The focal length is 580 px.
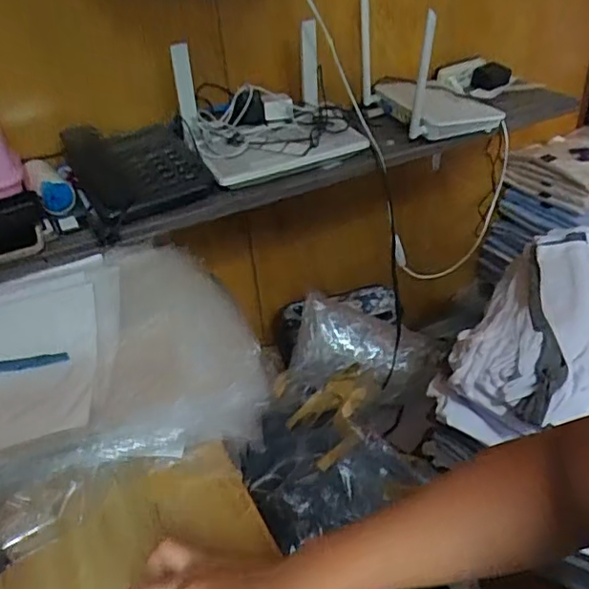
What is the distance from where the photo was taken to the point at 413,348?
1001 millimetres

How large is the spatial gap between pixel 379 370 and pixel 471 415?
9.24 inches

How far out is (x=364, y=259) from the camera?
3.980 ft

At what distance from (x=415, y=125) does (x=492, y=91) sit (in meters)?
0.269

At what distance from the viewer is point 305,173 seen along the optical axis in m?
0.803

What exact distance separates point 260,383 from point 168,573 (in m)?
0.226

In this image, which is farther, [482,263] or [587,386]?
[482,263]

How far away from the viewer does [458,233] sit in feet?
4.266

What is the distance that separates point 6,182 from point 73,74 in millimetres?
391

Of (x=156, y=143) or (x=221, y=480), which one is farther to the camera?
(x=156, y=143)

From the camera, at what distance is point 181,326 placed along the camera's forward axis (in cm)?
56.1

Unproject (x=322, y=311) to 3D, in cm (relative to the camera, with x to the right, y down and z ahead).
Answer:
(4.7, 3.0, 98.9)

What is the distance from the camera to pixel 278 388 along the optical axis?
2.581 ft

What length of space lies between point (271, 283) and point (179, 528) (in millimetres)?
755

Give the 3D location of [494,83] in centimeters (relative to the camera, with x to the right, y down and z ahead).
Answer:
(35.2, -37.1, 104.0)

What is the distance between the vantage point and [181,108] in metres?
0.797

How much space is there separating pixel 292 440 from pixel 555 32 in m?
0.926

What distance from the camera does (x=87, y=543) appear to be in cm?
43.8

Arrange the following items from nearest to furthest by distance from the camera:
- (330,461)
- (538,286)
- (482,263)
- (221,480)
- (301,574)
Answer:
(301,574) < (221,480) < (330,461) < (538,286) < (482,263)

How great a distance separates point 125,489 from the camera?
47.1 centimetres

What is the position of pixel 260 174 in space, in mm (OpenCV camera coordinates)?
(-46, -160, 781)

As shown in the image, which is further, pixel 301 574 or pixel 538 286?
pixel 538 286

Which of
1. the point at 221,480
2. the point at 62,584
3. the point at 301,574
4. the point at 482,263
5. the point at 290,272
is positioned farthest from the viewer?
the point at 482,263
